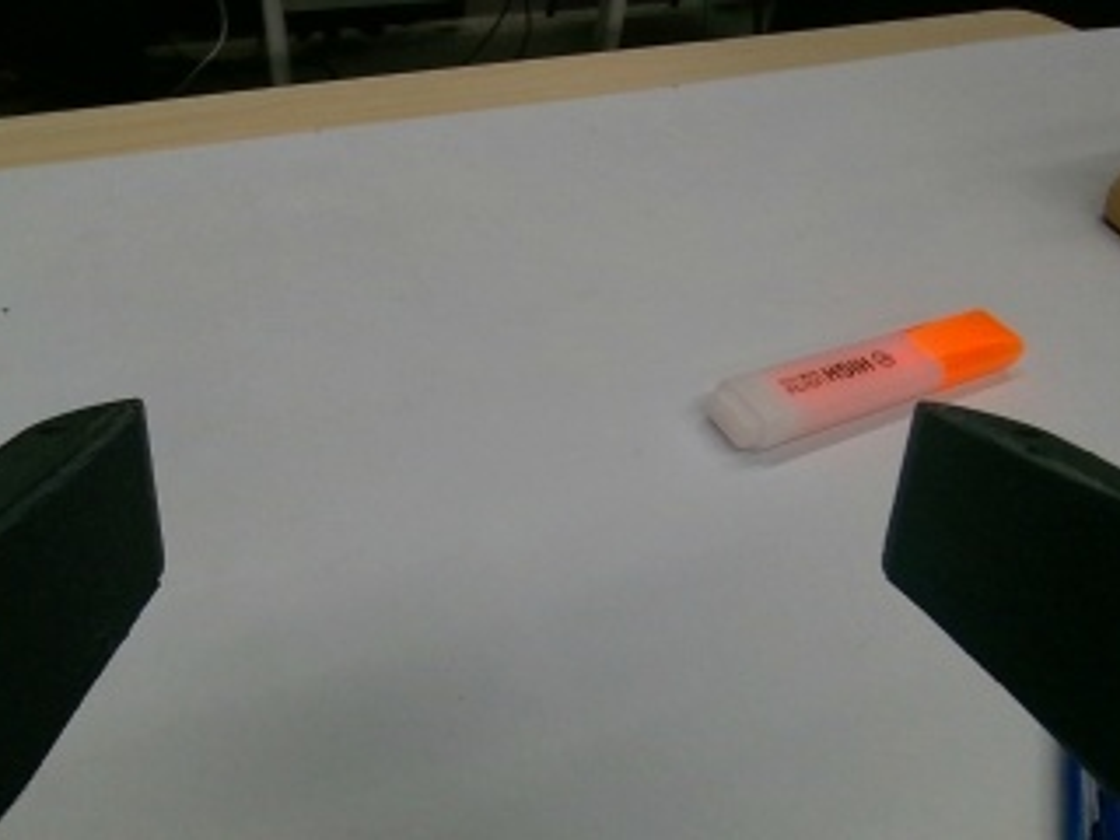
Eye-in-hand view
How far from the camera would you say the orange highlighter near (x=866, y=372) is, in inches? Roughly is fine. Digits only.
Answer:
10
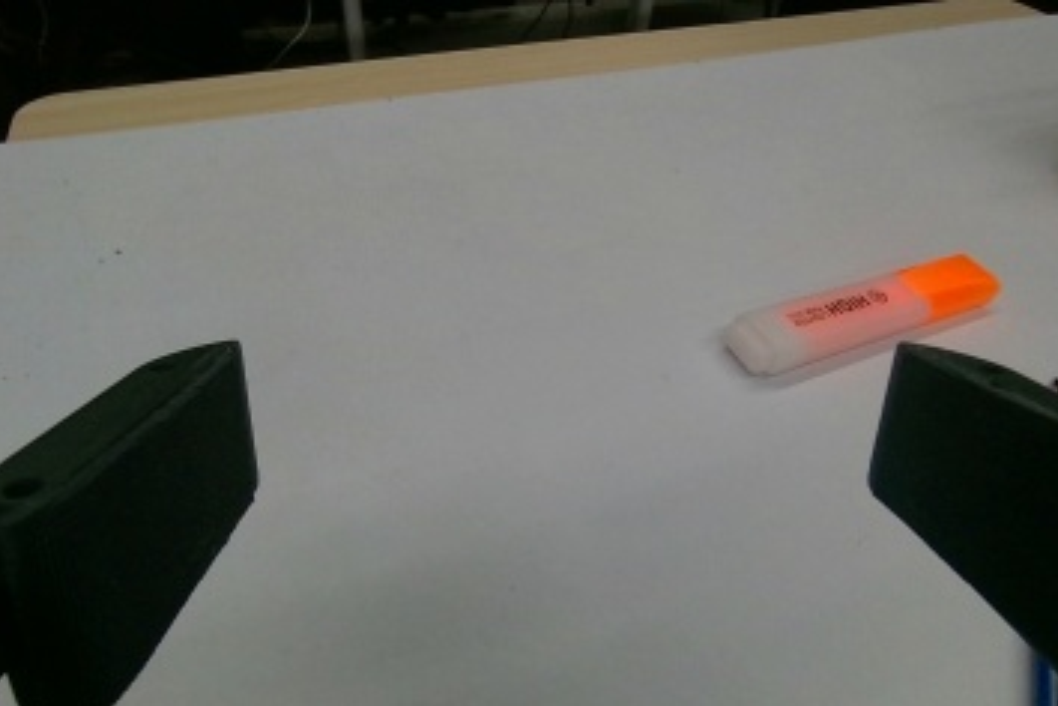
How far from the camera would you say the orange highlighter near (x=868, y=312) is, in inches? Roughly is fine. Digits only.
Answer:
10
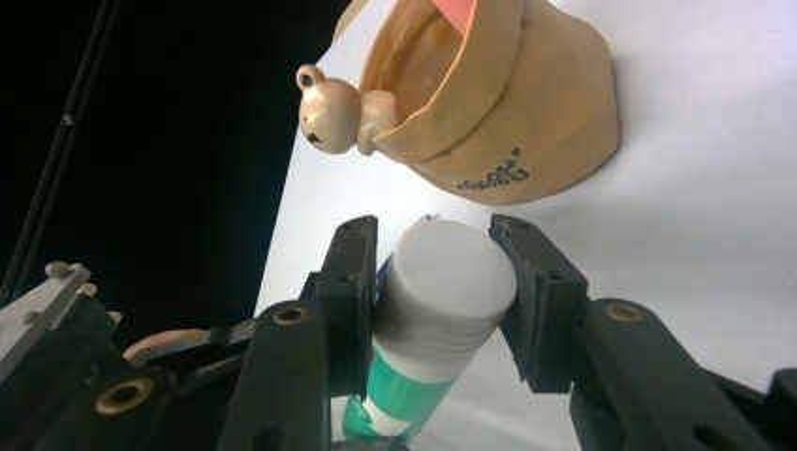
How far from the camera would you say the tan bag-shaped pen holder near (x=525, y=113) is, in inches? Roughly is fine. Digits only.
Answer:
5
